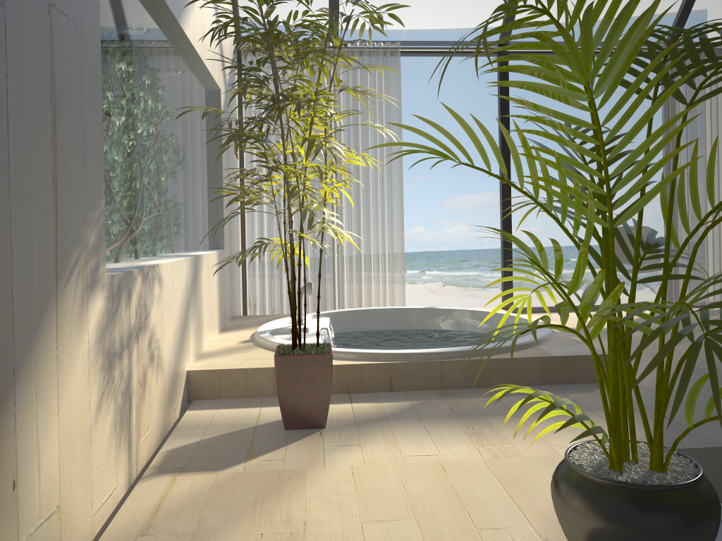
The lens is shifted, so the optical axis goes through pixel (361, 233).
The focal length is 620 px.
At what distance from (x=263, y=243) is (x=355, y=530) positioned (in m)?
1.05

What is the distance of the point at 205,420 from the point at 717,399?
73.5 inches

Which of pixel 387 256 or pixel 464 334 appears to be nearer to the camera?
pixel 464 334

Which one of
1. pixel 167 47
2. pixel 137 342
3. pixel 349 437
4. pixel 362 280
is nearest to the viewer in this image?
pixel 137 342

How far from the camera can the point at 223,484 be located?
1711mm

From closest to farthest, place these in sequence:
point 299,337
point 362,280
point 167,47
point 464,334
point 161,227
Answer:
1. point 299,337
2. point 161,227
3. point 167,47
4. point 464,334
5. point 362,280

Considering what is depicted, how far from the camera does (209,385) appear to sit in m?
2.58

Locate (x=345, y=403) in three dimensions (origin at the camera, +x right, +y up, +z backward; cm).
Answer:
(-6, -68, -249)

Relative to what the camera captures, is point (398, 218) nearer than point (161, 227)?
No

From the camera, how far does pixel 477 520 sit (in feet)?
4.84

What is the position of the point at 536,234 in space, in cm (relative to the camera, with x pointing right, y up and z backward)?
(425, -4, -1507)

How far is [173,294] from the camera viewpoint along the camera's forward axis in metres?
2.36

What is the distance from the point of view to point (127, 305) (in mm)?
1766

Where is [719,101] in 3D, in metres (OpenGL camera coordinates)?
(2.85, 1.05, -4.97)

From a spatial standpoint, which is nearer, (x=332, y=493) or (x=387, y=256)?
(x=332, y=493)

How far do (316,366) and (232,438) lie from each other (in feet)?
1.20

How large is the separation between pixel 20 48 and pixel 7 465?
73 cm

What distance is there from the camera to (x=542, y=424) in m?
2.17

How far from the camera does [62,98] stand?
1.32m

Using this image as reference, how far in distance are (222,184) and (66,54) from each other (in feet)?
8.02

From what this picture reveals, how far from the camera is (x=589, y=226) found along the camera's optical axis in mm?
1137

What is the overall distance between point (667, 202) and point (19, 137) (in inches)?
46.9

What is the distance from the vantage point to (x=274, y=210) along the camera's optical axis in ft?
15.4
